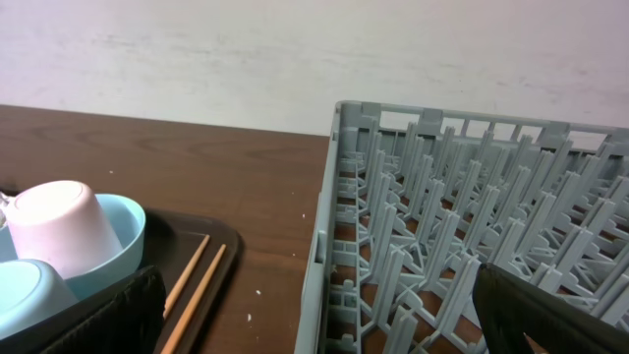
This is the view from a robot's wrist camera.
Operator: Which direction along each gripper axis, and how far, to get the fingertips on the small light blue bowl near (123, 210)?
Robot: left: 18.9 centimeters, then down: 9.2 centimeters, then forward: 20.0 centimeters
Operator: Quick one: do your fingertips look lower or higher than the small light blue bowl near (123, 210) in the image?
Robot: lower
